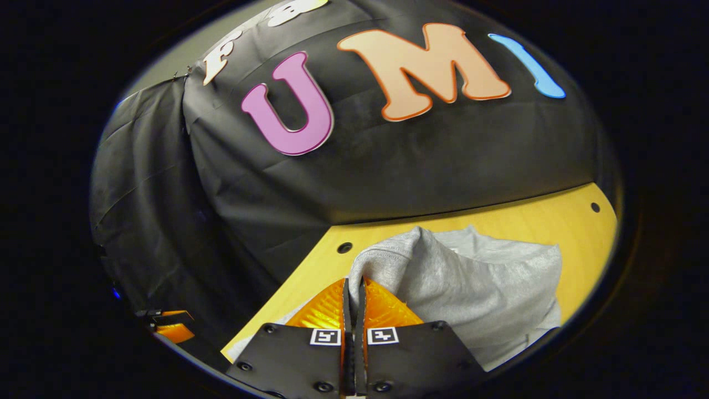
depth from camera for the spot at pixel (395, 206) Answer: 50 cm
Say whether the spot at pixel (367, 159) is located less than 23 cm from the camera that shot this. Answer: no
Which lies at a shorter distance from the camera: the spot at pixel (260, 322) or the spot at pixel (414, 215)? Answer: the spot at pixel (260, 322)
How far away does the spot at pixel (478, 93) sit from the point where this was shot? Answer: 26 cm
